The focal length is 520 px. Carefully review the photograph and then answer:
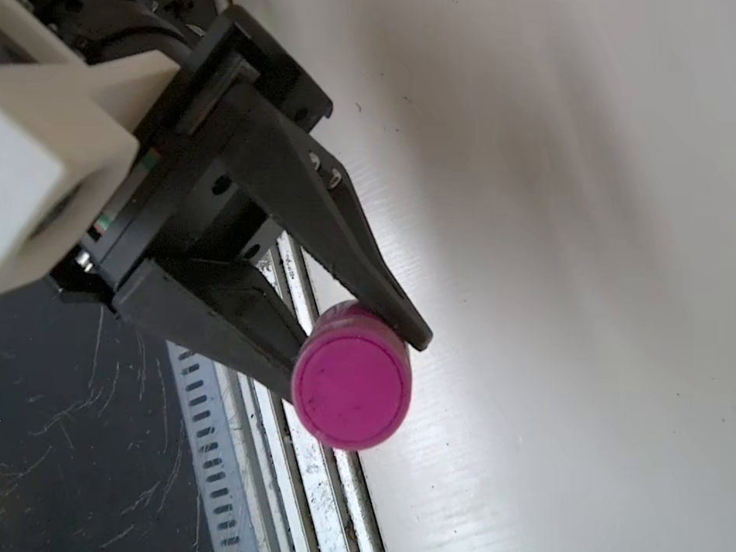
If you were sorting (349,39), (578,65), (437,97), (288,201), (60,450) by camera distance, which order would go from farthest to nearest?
(60,450)
(349,39)
(437,97)
(578,65)
(288,201)

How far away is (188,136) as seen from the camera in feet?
0.517

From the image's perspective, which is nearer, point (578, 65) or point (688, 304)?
point (688, 304)

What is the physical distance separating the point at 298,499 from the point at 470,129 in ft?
0.827

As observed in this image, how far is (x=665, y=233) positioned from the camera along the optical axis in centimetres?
27.6

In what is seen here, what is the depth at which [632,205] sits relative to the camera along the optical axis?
28.3cm

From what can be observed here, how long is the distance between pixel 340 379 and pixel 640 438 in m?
0.211

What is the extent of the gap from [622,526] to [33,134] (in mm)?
305

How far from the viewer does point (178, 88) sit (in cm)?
15.8

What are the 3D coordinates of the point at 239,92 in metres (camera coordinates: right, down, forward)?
(-0.037, -0.049, 0.153)

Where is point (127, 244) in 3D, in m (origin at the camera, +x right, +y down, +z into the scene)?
(-0.070, -0.008, 0.155)

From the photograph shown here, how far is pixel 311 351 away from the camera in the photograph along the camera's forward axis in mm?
139

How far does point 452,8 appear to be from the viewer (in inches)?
13.10

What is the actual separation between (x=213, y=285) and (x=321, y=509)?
0.717ft

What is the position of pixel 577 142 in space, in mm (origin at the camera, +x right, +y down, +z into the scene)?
(119, -70, 297)

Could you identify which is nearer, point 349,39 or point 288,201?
point 288,201

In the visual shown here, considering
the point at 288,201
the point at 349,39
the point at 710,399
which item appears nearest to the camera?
the point at 288,201

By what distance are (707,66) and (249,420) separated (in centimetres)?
33.9

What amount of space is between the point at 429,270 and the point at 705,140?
160mm

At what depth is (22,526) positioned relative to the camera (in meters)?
0.446

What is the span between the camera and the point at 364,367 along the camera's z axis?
13.8cm

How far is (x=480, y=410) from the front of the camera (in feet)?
1.001

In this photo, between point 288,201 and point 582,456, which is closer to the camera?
point 288,201
